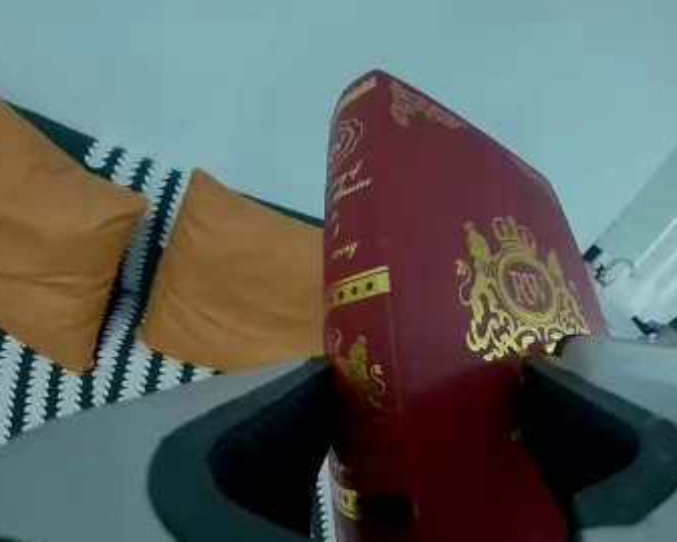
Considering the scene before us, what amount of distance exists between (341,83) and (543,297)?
598 mm

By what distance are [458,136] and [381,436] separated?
0.368 feet

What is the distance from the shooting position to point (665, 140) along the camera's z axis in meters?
0.749

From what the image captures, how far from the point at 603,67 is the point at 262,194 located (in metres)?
1.027

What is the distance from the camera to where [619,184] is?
89.5cm

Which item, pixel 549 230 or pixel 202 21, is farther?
pixel 202 21

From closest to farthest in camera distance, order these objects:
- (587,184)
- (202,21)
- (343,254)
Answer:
1. (343,254)
2. (202,21)
3. (587,184)

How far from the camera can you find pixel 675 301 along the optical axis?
2.716 meters

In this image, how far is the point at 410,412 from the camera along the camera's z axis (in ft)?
0.244

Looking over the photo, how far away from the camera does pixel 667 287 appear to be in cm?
240.7

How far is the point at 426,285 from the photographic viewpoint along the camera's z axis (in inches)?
3.41

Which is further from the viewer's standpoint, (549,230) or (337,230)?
(549,230)

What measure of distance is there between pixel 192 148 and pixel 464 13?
0.642 m

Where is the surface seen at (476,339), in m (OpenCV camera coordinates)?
(0.042, 0.023, 0.089)

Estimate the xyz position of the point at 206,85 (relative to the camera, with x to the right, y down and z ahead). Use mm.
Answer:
(-271, -337, 521)

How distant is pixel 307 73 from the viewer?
53.0 cm

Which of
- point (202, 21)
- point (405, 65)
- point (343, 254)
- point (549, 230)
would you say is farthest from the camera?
point (405, 65)

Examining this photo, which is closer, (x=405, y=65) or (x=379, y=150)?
(x=379, y=150)

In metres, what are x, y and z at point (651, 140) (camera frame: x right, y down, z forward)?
(1.263, -0.500, 0.746)

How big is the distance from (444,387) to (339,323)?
3.4 centimetres

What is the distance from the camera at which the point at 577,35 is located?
473 mm

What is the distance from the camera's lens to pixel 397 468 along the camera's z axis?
7.3 cm

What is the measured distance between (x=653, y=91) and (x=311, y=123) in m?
1.210
